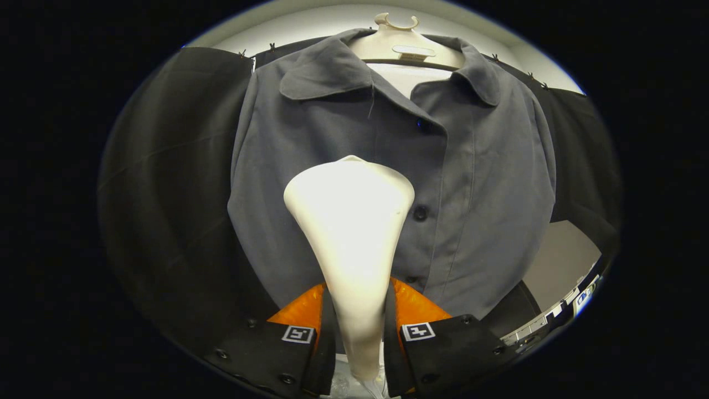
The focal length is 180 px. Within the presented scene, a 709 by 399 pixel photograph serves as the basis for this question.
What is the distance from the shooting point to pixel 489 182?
6.47 inches

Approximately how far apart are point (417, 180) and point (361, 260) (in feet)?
0.335

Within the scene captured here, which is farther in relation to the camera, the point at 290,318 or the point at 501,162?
the point at 501,162

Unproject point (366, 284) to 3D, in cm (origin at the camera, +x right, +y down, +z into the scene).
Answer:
(0.4, 5.8, 10.0)

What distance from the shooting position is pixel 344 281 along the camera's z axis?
10.1 centimetres

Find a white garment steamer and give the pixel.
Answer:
(352, 221)

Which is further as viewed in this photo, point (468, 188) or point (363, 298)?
point (468, 188)

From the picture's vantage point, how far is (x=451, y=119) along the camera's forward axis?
154mm

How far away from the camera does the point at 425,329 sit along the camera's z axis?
5.9cm

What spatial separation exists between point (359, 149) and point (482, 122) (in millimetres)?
157

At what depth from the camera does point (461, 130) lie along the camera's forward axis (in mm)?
154

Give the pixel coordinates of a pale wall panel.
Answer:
[559, 260]

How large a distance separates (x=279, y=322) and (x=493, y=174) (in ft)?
0.821

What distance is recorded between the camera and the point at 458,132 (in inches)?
6.10

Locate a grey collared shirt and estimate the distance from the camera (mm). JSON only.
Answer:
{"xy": [477, 183], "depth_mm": 163}

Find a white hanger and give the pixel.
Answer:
(407, 41)

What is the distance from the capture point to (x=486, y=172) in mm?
161

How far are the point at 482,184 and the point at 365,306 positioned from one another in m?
0.179

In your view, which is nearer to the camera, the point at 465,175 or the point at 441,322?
the point at 441,322

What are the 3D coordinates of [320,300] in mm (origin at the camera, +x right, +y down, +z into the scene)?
(-25, 73, 98)

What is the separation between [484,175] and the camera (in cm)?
16.2
